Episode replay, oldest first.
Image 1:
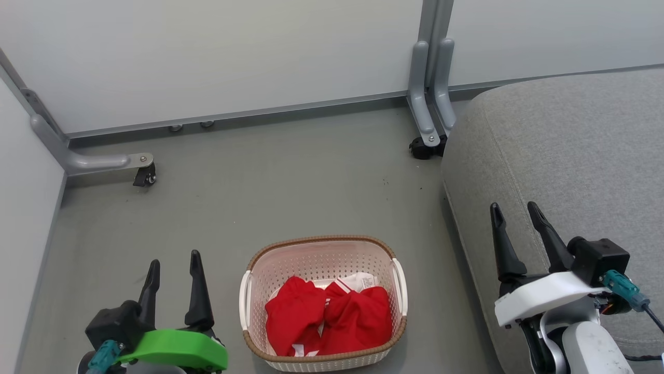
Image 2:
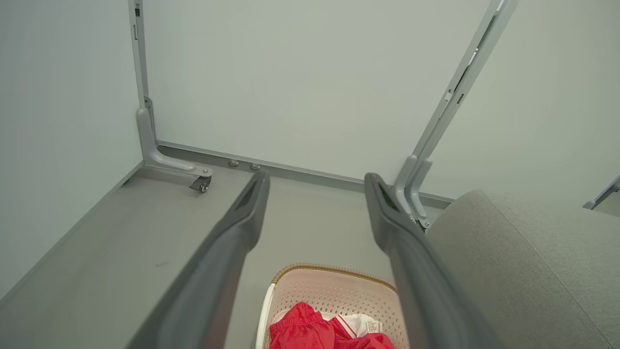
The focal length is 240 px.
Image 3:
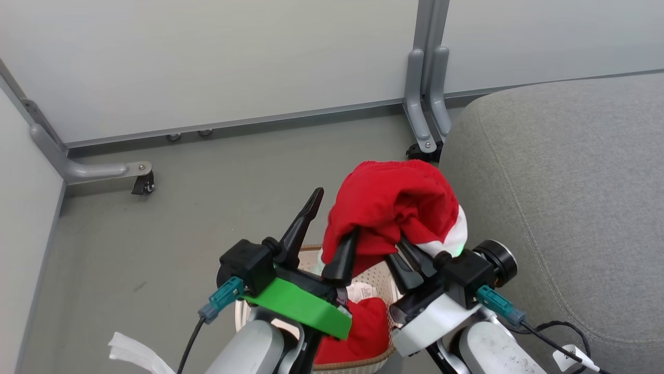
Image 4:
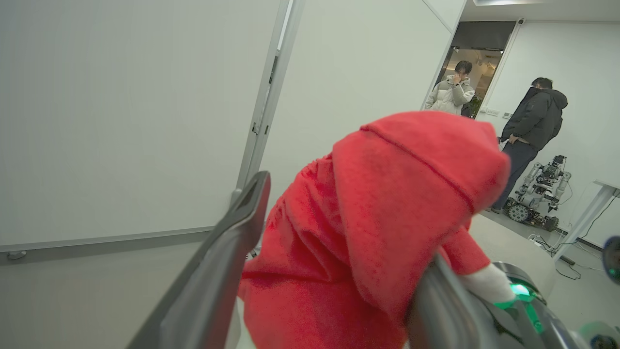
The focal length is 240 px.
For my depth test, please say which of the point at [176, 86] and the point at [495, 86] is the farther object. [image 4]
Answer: point at [495, 86]
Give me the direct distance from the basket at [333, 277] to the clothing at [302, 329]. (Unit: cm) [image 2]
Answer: 11.8
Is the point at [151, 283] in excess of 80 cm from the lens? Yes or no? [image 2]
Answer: no
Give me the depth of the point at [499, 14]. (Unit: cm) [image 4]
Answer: 348.2
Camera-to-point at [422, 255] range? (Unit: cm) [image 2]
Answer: 6.7
